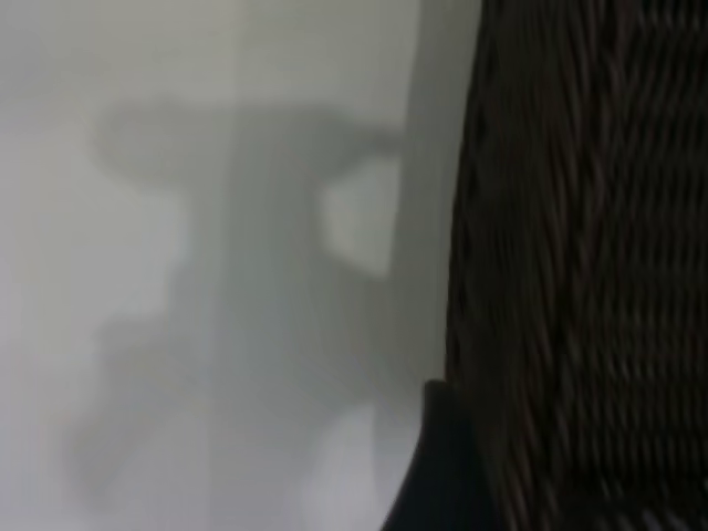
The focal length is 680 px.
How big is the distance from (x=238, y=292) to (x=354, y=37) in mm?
107

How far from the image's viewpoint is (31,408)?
25.4 centimetres

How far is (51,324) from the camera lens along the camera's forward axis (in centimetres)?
25.2

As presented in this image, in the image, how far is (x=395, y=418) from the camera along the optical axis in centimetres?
28.0

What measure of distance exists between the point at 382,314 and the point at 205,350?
0.071 m

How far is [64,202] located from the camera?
0.248 meters

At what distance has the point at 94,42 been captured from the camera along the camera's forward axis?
0.796 feet

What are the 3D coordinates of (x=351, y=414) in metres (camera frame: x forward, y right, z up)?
(0.276, -0.004, -0.057)

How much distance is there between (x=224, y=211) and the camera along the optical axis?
258 mm

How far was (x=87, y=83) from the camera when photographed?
0.801ft

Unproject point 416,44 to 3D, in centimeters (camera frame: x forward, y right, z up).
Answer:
(26.0, 2.1, 8.8)

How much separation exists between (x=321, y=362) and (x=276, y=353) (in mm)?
19

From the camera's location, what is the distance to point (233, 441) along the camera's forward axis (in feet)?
0.884

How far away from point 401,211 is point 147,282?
0.101 meters

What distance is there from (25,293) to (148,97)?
3.32 inches

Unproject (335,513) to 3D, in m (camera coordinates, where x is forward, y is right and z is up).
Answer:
(0.281, -0.011, -0.099)

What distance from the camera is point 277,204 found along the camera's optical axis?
0.261 metres

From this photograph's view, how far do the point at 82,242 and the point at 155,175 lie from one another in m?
0.036
